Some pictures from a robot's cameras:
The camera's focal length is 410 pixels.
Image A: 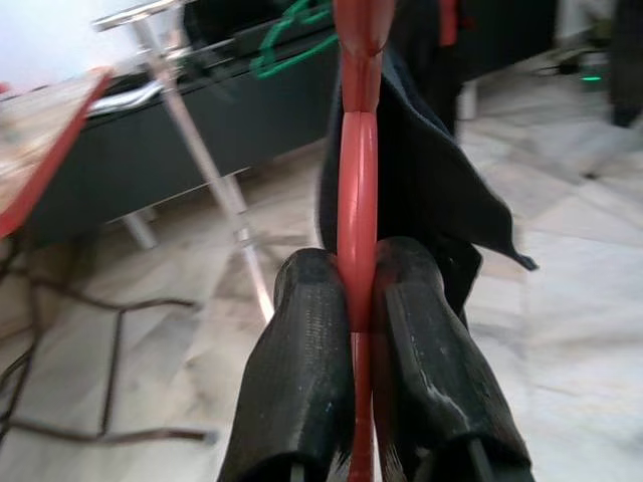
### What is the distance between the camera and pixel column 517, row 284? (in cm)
Roughly 100.1 cm

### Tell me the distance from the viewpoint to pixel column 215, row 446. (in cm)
Roughly 84.9 cm

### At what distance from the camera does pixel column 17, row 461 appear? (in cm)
Roughly 91.3 cm

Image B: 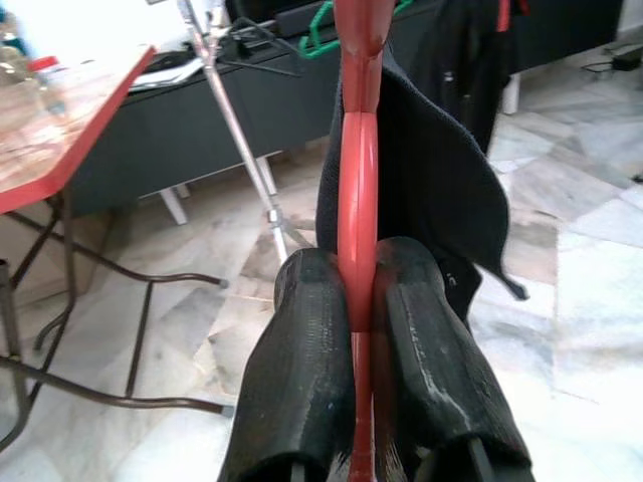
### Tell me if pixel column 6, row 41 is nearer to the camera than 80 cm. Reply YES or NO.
NO

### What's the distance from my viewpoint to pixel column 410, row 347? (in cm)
Roughly 6.2 cm

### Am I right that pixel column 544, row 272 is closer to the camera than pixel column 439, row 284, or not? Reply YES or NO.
NO

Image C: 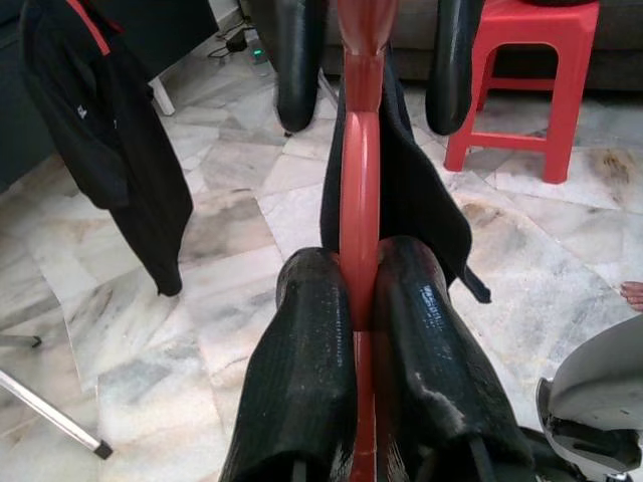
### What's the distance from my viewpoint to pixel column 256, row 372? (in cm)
Roughly 6.4 cm

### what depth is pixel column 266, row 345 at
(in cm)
Roughly 6.6 cm

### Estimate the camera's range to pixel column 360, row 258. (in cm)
Roughly 8.6 cm

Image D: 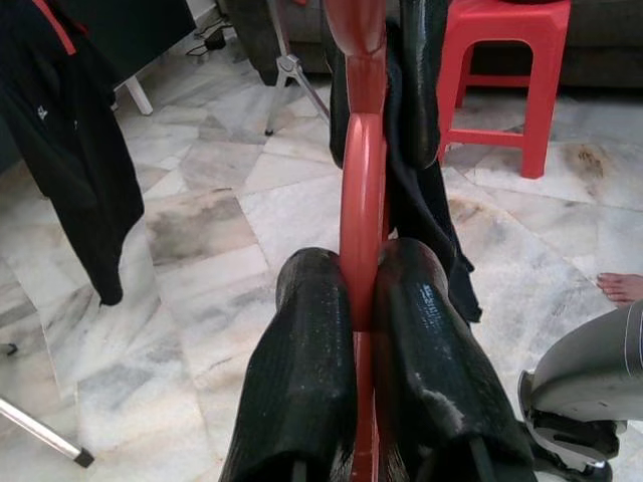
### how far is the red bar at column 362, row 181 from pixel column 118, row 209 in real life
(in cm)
Roughly 102.5 cm

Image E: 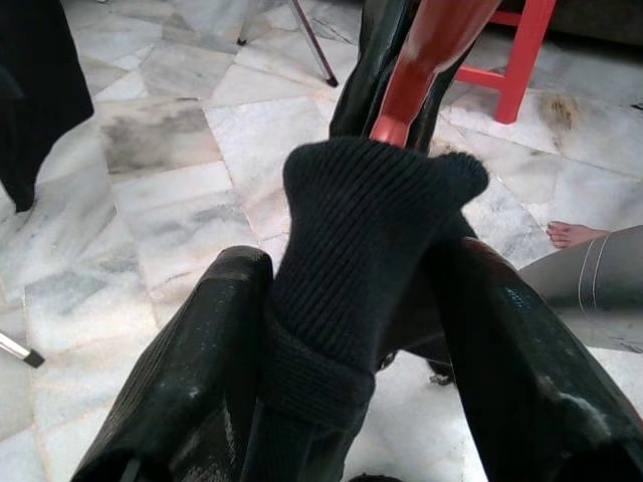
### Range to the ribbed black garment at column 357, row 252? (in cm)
Roughly 7.3 cm

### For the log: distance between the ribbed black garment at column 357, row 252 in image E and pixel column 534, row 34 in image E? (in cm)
Roughly 109.7 cm

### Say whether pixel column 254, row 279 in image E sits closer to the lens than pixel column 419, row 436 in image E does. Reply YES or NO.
YES

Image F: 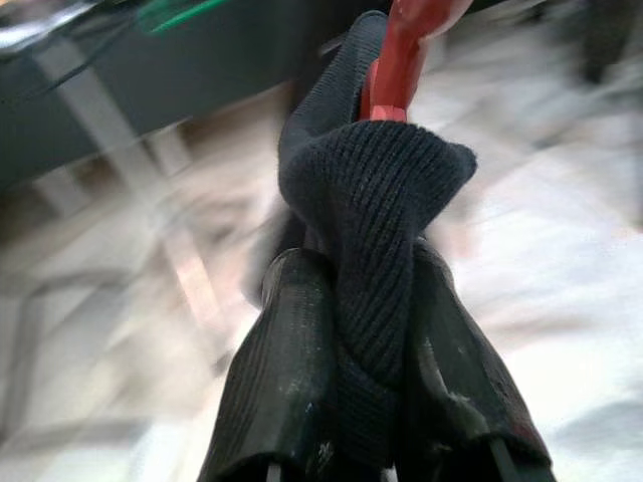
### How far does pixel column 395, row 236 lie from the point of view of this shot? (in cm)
Roughly 6.2 cm

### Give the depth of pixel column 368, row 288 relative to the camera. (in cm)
Roughly 6.2 cm

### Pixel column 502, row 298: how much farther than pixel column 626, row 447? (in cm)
Roughly 20.2 cm

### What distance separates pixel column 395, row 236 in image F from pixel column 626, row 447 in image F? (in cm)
Roughly 86.8 cm

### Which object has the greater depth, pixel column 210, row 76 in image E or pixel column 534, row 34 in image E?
Pixel column 210, row 76 in image E

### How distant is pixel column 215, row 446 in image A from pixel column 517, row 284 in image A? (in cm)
Roughly 79.7 cm

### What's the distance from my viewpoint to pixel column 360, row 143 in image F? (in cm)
Roughly 6.2 cm

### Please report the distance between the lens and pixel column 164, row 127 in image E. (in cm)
Roughly 114.9 cm

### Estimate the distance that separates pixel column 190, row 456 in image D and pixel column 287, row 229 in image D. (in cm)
Roughly 60.8 cm

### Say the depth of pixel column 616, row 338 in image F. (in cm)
Roughly 81.1 cm

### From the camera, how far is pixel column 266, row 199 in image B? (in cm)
Roughly 92.1 cm

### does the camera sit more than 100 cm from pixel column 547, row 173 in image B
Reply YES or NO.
YES

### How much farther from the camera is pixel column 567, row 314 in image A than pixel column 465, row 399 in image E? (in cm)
83.7 cm

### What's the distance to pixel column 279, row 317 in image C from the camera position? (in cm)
Roughly 7.2 cm

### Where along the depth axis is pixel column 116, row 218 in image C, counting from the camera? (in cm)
Roughly 82.5 cm

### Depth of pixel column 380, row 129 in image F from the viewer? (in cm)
Roughly 6.3 cm

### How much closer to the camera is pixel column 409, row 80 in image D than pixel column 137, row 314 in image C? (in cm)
96.2 cm

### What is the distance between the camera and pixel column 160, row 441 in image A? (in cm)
Roughly 88.0 cm

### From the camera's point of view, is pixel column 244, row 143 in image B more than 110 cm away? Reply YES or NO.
NO

